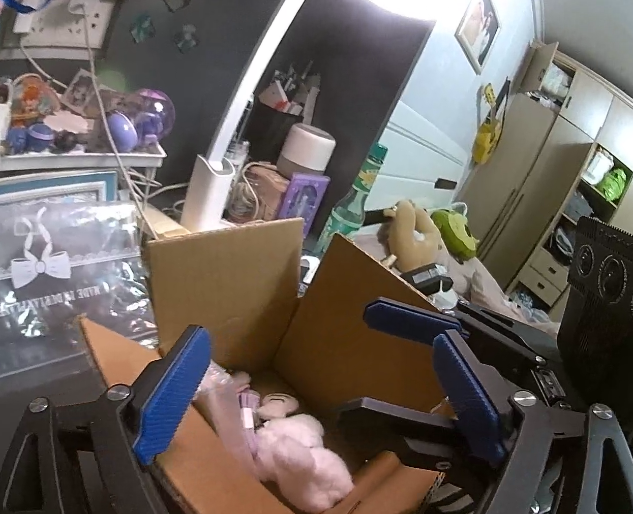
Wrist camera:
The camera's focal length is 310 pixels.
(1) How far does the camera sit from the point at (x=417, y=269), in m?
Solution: ~0.923 m
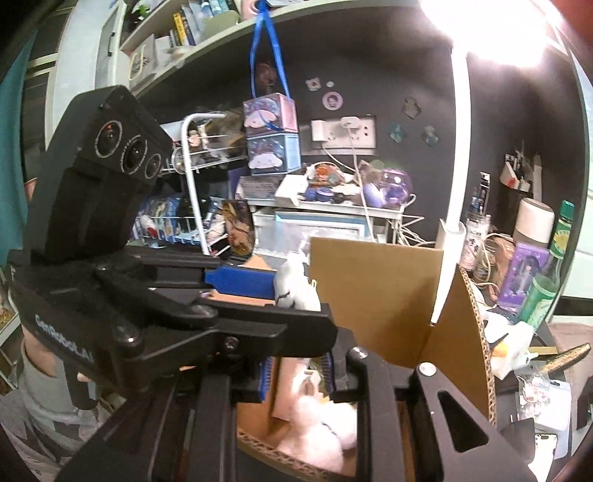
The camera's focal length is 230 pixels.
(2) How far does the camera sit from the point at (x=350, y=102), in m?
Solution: ~0.451 m
